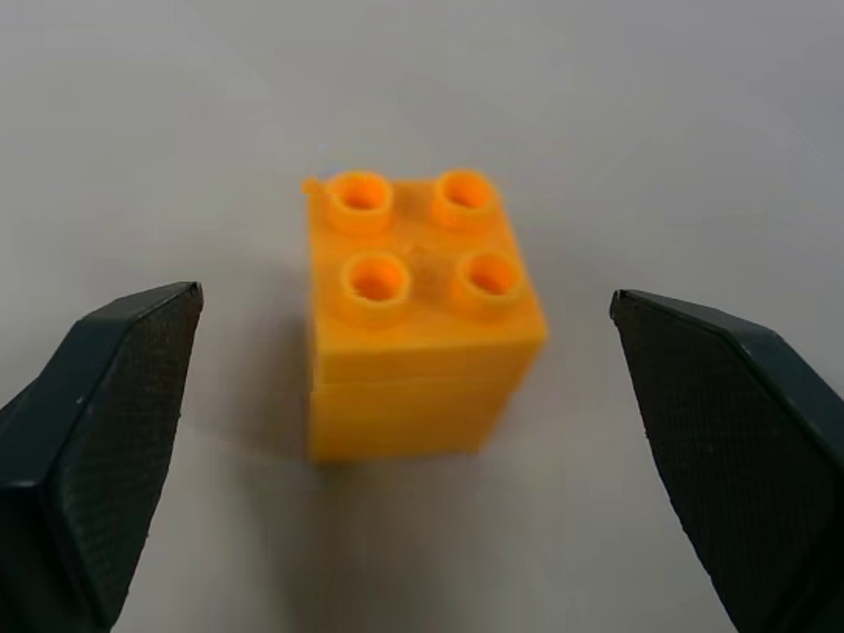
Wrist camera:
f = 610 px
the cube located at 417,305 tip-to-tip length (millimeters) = 49
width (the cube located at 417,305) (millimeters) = 35
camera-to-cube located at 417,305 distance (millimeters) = 92
